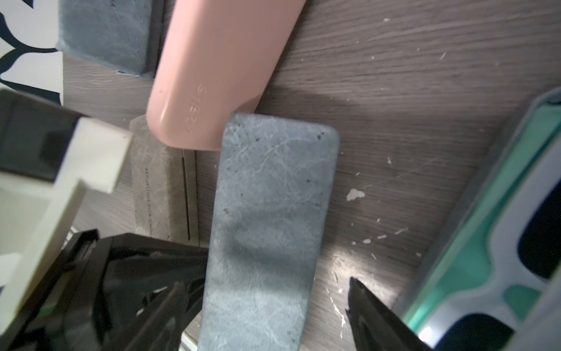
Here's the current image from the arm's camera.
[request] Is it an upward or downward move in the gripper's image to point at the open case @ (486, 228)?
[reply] Up, in the image.
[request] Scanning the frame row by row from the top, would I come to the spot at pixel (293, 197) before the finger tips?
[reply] Yes.
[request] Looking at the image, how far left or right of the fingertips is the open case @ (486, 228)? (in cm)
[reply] Probably 9.7 centimeters to the right.
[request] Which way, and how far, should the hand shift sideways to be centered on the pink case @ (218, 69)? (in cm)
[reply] Something like 3.2 centimeters to the left.
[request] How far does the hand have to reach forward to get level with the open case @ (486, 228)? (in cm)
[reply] Around 0.8 centimeters forward.
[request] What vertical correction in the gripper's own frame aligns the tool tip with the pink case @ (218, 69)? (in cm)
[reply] You'd move 8.9 centimeters up.
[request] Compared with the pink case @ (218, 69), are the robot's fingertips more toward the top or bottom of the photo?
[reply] The robot's fingertips are closer to the bottom edge than the pink case @ (218, 69).
